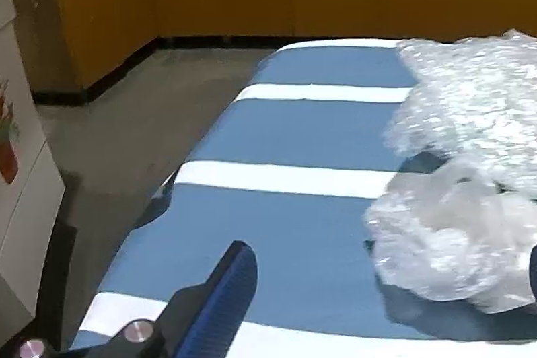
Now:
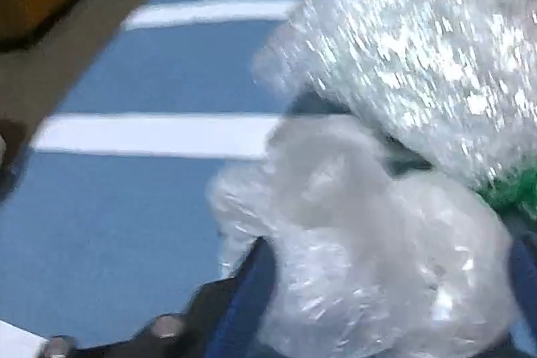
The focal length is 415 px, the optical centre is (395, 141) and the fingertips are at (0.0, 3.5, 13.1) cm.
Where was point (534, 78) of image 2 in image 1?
out of view
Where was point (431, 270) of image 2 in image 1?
[519, 244]
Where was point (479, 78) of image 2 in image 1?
out of view
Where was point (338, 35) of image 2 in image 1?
[444, 115]
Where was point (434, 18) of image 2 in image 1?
[507, 107]
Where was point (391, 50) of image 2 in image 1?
[482, 126]
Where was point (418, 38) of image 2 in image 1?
[498, 119]
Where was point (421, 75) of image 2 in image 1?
[501, 141]
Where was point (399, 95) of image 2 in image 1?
[488, 153]
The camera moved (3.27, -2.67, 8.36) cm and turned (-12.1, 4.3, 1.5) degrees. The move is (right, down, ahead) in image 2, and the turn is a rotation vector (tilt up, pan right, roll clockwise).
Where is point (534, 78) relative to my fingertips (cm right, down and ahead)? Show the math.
In image 1: out of view, so can't triangulate
Depth: about 14.1 cm
Right of the camera: about 5.0 cm
Down from the camera: about -2.3 cm
From the fingertips = (right, down, depth) - fingertips = (5.0, -2.3, 14.1) - (0.0, 3.5, 13.1) = (5.0, -5.8, 1.0) cm
Would closing now pinch that exact spot? no
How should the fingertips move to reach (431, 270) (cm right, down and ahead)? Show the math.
In image 1: (519, 244)
Lens distortion: small
Corrected for the turn = (519, 244) rotated by (12.1, -4.3, -1.5) degrees = (484, 151)
Shift in y = 151 - 270 = -119 px
Pixels from centre = 151 - 141 = 10 px
Depth = (focal length * move down - pixels from centre * move ahead) / shift = (415 * (-2.67) - 10 * 8.36) / (-119) = (-1108.05 - 83.6) / (-119) = -1191.65 / (-119) = 10.0 cm
Right of the camera = (x - centre x) * depth / focal length = (431 - 395) * 10.0 / 415 = 0.9 cm
Down from the camera = (y - centre y) * depth / focal length = (270 - 141) * 10.0 / 415 = 3.1 cm
From the fingertips = (right, down, depth) - fingertips = (0.9, 3.1, 10.0) - (0.0, 3.5, 13.1) = (0.9, -0.4, -3.1) cm
Would closing now pinch that exact spot? maybe
